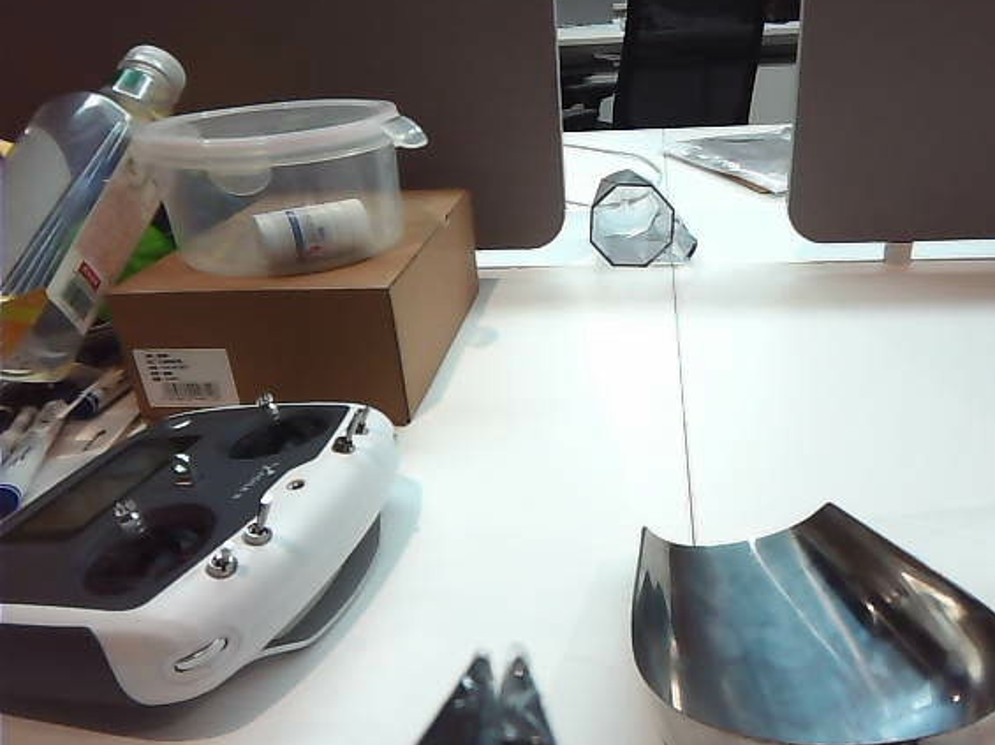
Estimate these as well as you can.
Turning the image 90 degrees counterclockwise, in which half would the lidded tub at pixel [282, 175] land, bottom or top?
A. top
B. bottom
B. bottom
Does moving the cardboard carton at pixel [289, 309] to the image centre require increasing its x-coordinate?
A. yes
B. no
A. yes
